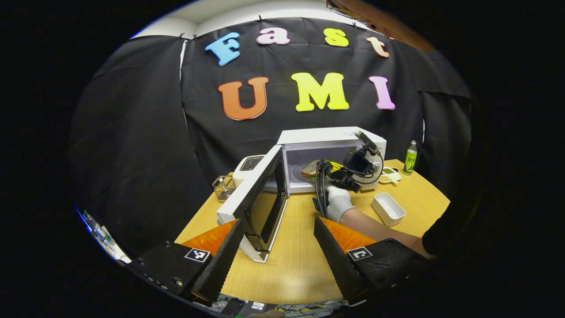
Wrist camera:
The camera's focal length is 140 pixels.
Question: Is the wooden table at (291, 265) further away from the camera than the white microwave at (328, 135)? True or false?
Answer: false

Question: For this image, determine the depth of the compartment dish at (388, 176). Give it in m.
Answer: 0.556 metres

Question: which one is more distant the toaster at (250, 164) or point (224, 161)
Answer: point (224, 161)

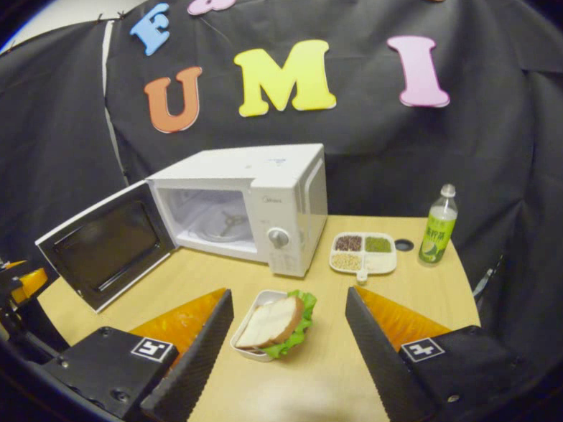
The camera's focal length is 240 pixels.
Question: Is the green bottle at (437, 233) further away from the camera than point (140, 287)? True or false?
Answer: false

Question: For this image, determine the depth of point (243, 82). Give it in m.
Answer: 0.716 metres

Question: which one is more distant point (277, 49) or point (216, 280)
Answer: point (277, 49)

